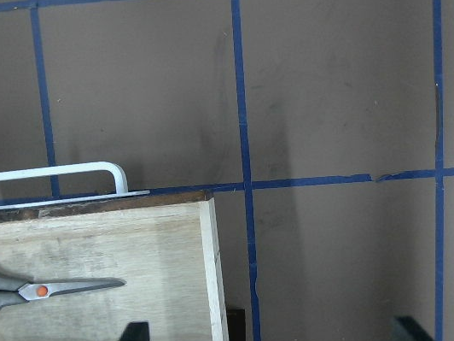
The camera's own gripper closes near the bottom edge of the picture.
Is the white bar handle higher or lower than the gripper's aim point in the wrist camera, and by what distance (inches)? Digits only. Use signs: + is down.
-2
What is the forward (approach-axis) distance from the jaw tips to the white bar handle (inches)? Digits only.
9
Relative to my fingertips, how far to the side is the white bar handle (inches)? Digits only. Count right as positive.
-6
